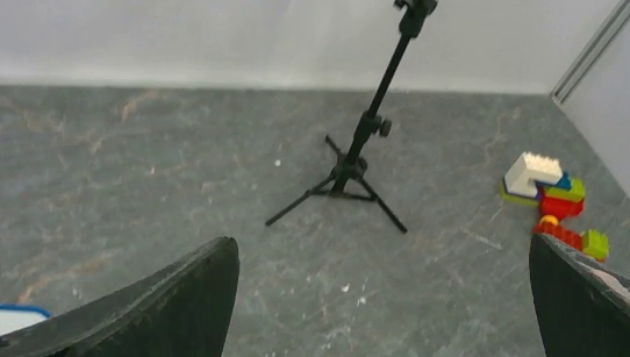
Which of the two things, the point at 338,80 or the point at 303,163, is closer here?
the point at 303,163

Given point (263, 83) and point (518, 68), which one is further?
point (518, 68)

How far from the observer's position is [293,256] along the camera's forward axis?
0.613 meters

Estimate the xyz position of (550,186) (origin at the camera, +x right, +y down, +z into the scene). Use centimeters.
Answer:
(36.6, 1.3, 74.0)

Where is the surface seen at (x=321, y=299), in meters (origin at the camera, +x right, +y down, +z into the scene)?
(0.009, 0.140, 0.584)

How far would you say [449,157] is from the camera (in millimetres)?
794

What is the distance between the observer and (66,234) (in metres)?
0.570

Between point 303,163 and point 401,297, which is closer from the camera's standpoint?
point 401,297

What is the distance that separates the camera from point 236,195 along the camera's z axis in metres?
0.651

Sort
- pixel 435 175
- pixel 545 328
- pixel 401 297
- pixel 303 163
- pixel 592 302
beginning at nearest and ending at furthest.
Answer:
1. pixel 592 302
2. pixel 545 328
3. pixel 401 297
4. pixel 303 163
5. pixel 435 175

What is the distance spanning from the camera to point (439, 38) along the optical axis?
2.751 ft

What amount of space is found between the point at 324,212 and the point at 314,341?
177mm

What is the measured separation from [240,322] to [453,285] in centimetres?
27.5

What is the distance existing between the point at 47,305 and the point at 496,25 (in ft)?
2.514

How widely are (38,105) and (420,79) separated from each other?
0.576 m

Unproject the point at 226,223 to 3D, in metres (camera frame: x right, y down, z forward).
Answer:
(-0.103, 0.055, 0.622)

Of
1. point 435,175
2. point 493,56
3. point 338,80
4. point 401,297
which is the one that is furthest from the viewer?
point 493,56

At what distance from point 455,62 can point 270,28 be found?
34.8 cm

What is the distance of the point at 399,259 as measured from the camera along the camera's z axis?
644mm

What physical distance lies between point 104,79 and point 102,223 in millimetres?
235

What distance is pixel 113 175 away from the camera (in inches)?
24.82

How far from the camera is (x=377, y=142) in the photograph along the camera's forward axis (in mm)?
778

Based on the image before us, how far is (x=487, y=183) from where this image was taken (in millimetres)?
779
